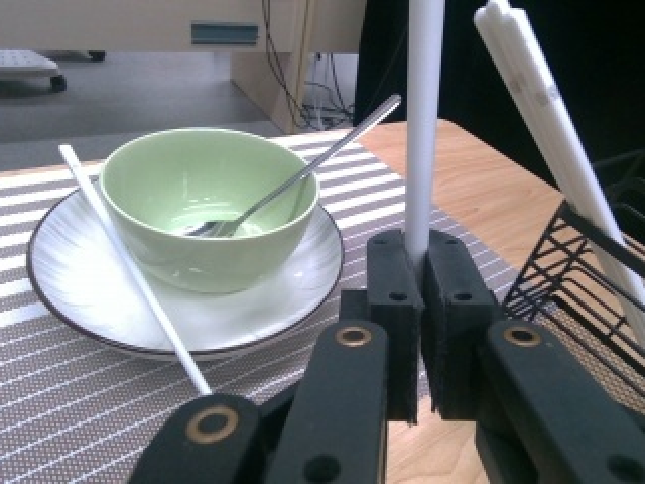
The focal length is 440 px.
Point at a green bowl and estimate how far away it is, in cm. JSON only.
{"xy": [184, 176], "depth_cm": 29.5}
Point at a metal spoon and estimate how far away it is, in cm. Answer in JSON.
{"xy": [216, 226], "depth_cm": 27.3}
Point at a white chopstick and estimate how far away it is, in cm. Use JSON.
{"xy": [89, 192], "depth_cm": 27.0}
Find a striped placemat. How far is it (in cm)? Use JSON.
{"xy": [57, 406], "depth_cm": 20.8}
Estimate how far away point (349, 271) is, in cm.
32.6
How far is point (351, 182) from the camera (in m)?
0.421
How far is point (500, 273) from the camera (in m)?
0.364
